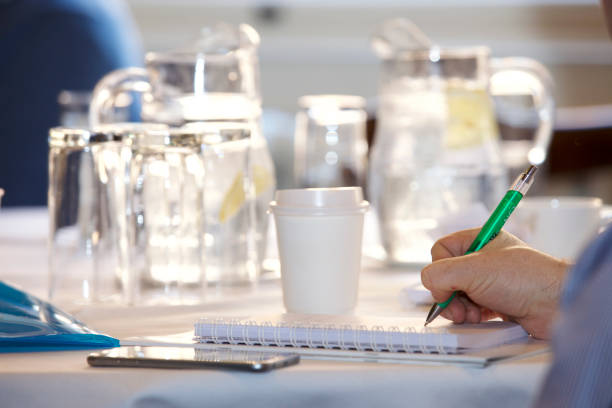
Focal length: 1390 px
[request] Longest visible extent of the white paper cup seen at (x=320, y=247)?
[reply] Probably 9.6cm.
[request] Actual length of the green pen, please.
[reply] 13.9cm end to end.
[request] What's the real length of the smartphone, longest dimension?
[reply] Estimated 13.4cm.
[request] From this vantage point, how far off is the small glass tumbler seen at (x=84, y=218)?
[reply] It's 116.9cm away.
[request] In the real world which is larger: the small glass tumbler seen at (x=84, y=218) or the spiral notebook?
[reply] I'd go with the spiral notebook.
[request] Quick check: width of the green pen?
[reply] I'd put it at 1.2cm.
